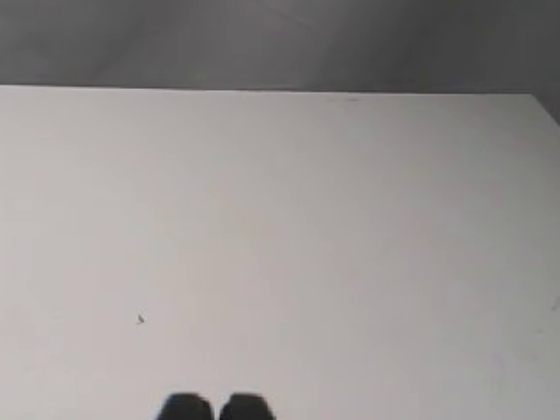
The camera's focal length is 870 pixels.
<question>In three-dimensional space, how far apart are point [215, 381] and point [142, 55]? In centimeters, please. Number only.</question>
<answer>57.1</answer>
<question>what depth is point [548, 397] at
In centimeters, please. Number only.</question>
<answer>40.8</answer>
<question>Which one is closer up, point [20, 206] or point [197, 151]?</question>
<answer>point [20, 206]</answer>
<question>Work out how far point [197, 151] is from point [20, 206]. In centimeters, please. Number only.</question>
<answer>13.3</answer>
<question>what is distance of point [215, 381] to the camera
In centimeters, please. Number only.</question>
<answer>39.4</answer>
<question>What's the z-distance of point [142, 55] from the camera? In centimeters, please. Number only.</question>
<answer>90.1</answer>
<question>Tell me the distance between point [188, 238] and point [151, 197]. In centimeters, please. Number only.</question>
<answer>5.0</answer>
